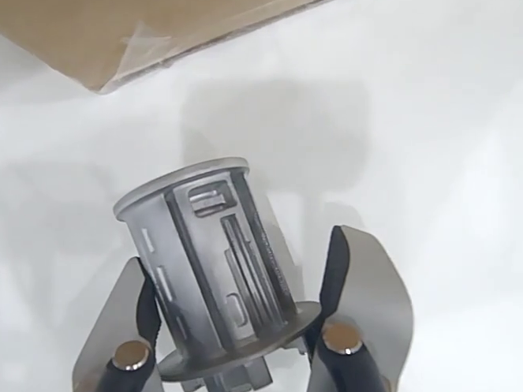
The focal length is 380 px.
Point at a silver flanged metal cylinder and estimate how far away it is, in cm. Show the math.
Pixel: (226, 302)
Edge pixels: (183, 168), (255, 388)
Size in pixels = sqrt((255 - 183)^2 + (388 - 168)^2) = 231 px
Physical size: about 6.4 cm
Distance from the camera = focal length * physical size / size in pixels = 380 * 6.4 / 231 = 10.5 cm
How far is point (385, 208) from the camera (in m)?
0.149
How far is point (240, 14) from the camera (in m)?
0.123
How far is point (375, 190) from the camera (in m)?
0.148
